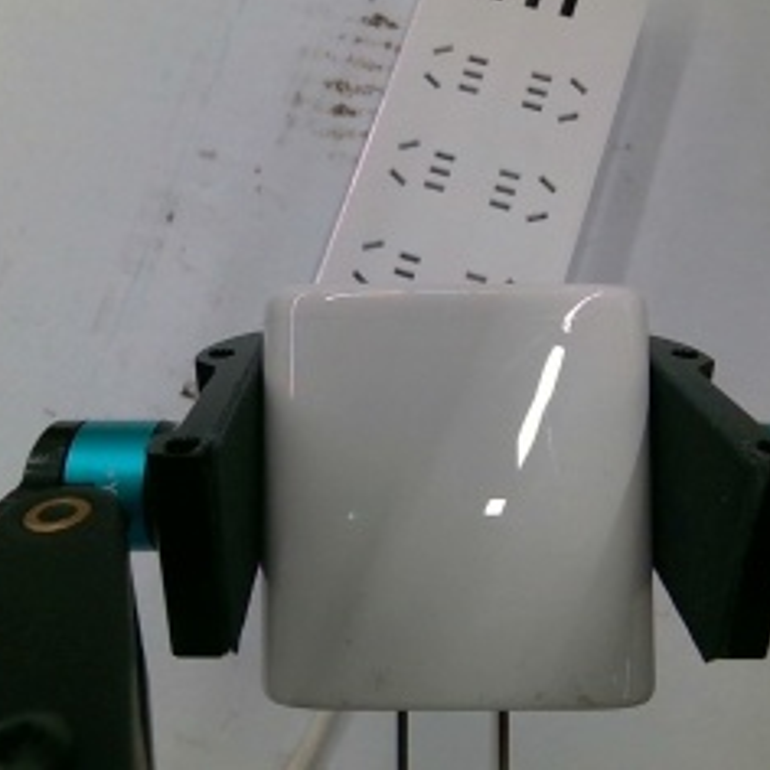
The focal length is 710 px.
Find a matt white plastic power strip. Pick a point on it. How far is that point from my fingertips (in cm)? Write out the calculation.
Where the fingertips would meet: at (445, 391), depth ≈ 11.2 cm
Matt white plastic power strip: at (507, 135), depth ≈ 26.5 cm
Ahead = object depth - fingertip depth = 26.5 - 11.2 = 15.3 cm
Right of the fingertips ≈ 3.7 cm
Down from the fingertips ≈ -9.3 cm
Distance = sqrt(ahead^2 + right^2 + down^2) = sqrt(15.3^2 + 3.7^2 + (-9.3)^2) = 18.3 cm
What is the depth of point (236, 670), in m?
0.263
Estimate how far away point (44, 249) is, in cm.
29.9
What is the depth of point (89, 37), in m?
0.317
